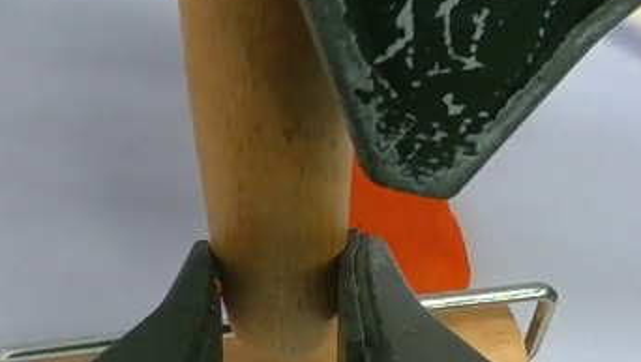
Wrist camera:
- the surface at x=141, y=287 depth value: 11 in.
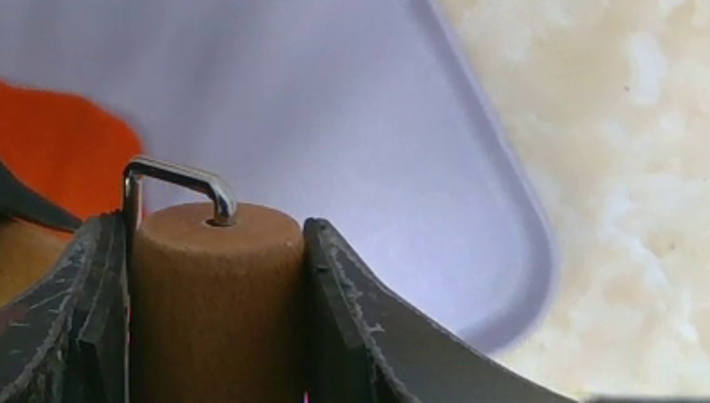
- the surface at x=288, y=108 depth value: 11 in.
